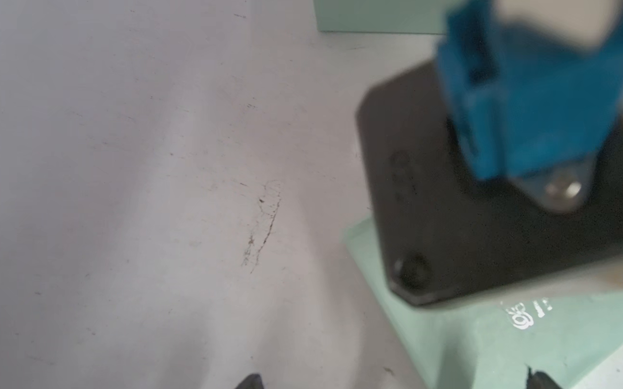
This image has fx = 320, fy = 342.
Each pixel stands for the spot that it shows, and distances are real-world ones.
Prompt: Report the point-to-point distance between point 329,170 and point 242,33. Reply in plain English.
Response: Somewhere around 8.1 centimetres.

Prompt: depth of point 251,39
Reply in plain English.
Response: Approximately 17.1 centimetres.

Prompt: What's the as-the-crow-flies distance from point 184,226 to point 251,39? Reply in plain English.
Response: Straight line: 9.2 centimetres.

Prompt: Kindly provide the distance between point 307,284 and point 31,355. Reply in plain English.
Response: Estimated: 11.4 centimetres.

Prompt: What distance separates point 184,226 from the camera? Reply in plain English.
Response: Roughly 15.8 centimetres.

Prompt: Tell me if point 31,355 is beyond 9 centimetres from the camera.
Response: yes

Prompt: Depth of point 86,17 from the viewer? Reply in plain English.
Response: Somewhere near 18.1 centimetres.

